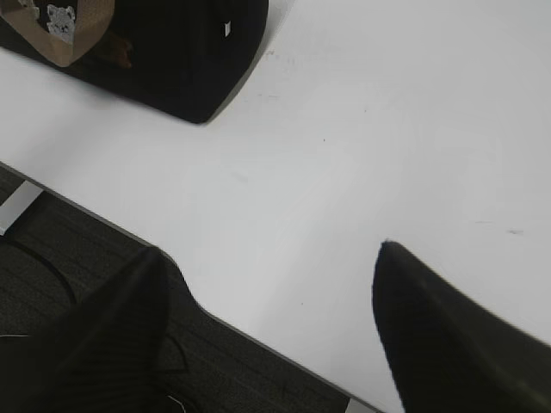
Find the distance between pixel (316, 342) and pixel (331, 209). Use cm. Tell me briefly. -> Approximately 9.5 cm.
Find the distance between pixel (238, 223) and pixel (518, 109). Use cm. Tell me briefly. -> Approximately 25.8 cm.
Find the distance between pixel (337, 279) and pixel (261, 138). Use cm. Tell me briefly. -> Approximately 12.8 cm.
